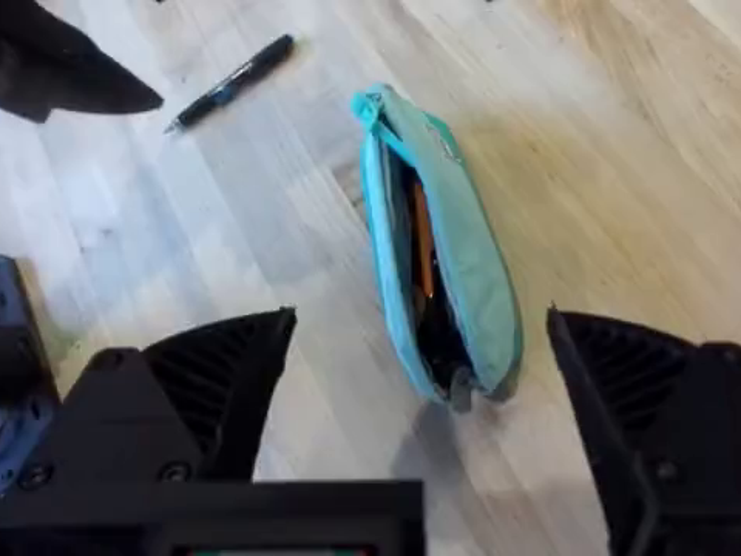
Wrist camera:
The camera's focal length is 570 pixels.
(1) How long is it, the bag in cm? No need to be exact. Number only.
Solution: 21
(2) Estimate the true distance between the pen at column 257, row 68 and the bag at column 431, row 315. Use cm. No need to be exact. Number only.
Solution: 30
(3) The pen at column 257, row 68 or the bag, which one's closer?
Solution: bag
